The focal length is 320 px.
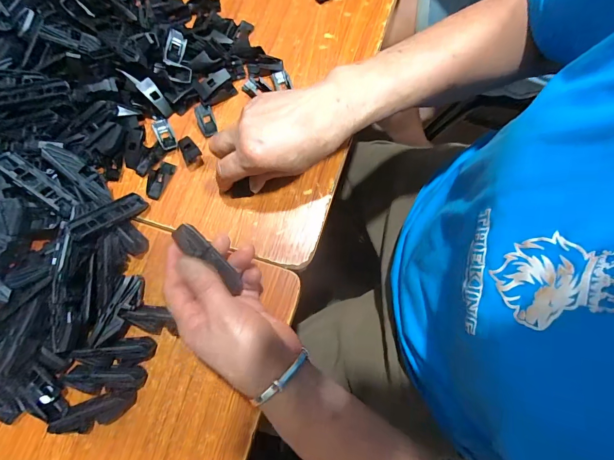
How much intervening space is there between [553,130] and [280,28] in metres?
0.323

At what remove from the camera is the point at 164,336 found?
31.9 cm

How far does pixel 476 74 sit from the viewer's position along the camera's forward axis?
0.283 m

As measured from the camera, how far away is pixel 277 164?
0.272 m

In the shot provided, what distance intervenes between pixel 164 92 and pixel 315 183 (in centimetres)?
19.6

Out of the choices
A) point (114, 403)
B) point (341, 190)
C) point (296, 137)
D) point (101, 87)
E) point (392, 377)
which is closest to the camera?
point (296, 137)

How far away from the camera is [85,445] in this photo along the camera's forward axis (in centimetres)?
30.1

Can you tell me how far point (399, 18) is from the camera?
0.506 meters

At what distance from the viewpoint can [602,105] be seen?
0.602 ft

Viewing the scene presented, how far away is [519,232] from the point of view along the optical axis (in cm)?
21.7

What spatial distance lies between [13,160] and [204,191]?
0.556ft

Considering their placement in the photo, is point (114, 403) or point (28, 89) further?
point (28, 89)

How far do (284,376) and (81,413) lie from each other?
0.201 m

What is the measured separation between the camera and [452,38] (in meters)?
0.279

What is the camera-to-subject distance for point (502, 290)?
8.61 inches

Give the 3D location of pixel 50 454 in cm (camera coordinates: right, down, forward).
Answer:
(-24.2, 21.2, 30.7)

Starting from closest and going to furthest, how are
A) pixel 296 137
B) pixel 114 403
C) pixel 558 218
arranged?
pixel 558 218 < pixel 296 137 < pixel 114 403

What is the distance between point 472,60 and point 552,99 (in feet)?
0.272

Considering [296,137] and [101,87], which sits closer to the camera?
[296,137]

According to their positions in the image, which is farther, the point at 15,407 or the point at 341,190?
the point at 341,190

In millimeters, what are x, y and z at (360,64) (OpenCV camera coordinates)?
(45, -137, 270)

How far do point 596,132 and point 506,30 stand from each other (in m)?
0.140

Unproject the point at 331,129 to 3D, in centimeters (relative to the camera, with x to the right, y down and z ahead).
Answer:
(2.0, -8.2, 26.5)
